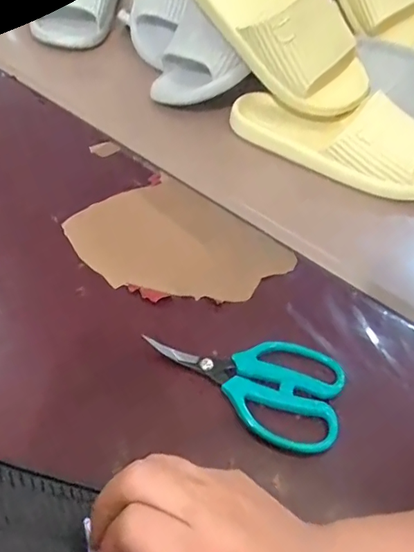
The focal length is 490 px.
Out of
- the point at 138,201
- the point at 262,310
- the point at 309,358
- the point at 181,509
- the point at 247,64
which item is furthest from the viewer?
the point at 247,64

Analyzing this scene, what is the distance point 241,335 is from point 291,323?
0.155 feet

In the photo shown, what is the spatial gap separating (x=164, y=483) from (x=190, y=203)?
12.61 inches

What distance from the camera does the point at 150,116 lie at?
626 mm

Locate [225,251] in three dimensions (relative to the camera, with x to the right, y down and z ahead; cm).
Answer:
(1.8, -2.4, 46.4)

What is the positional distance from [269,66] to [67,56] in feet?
0.98

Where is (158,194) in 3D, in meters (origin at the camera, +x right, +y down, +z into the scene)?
(-0.050, -0.084, 0.500)

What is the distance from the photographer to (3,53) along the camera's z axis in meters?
0.66

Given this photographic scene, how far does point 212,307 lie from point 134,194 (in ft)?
0.52

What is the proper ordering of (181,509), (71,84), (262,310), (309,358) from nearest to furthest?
(181,509), (309,358), (262,310), (71,84)

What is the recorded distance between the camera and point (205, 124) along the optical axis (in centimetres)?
60.3

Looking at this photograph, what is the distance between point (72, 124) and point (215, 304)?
0.33 m

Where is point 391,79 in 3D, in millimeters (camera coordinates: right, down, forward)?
(225, -239, 582)

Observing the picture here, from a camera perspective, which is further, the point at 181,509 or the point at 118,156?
the point at 118,156

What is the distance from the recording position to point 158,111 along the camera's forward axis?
24.44 inches

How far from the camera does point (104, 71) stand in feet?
2.14

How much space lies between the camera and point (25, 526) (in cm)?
22.2

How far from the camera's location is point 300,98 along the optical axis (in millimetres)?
544

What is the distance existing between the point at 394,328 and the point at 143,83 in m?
0.44

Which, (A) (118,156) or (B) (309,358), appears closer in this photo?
(B) (309,358)

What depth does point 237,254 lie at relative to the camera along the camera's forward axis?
1.513 feet

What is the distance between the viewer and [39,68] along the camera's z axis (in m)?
0.66
